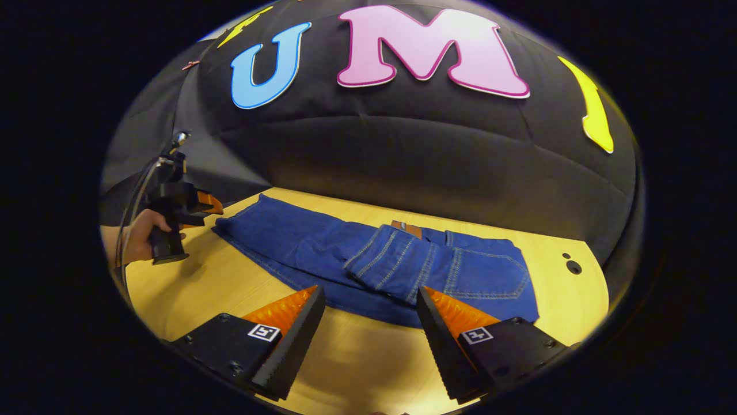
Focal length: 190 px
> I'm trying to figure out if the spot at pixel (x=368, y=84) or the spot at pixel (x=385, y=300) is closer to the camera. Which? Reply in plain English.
Looks like the spot at pixel (x=385, y=300).
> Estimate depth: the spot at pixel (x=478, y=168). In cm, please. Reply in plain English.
I'd estimate 29.3 centimeters.
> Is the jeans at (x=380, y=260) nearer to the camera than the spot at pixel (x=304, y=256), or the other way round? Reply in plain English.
The jeans at (x=380, y=260) is nearer the lens.
